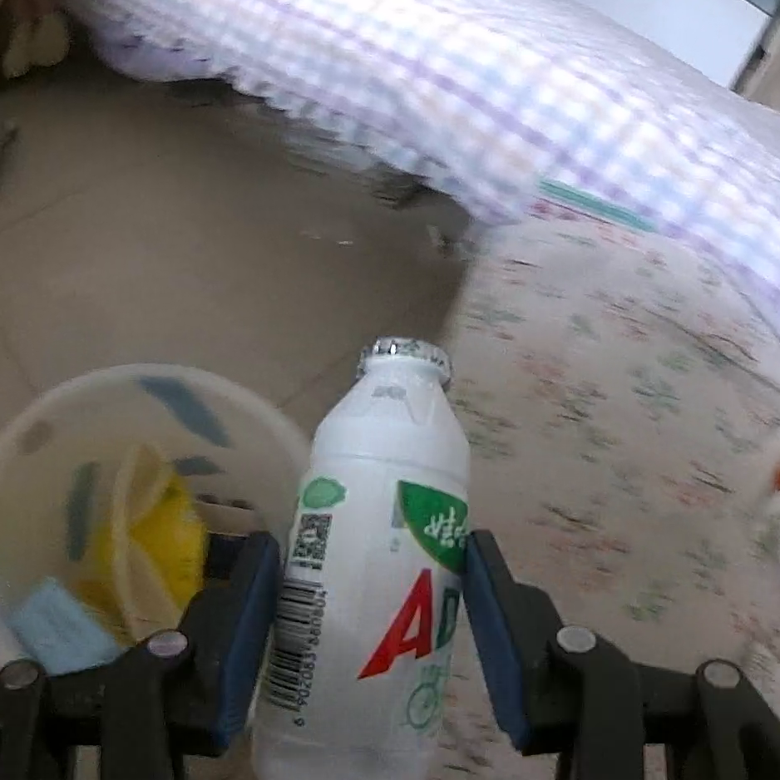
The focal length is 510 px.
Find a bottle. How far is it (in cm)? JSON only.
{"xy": [349, 708], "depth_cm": 9.0}
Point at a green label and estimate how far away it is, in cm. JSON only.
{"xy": [437, 516], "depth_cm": 10.7}
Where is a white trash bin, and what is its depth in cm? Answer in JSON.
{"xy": [40, 493], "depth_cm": 24.3}
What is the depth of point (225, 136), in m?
0.91
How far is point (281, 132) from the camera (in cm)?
85.2
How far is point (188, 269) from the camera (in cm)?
69.8
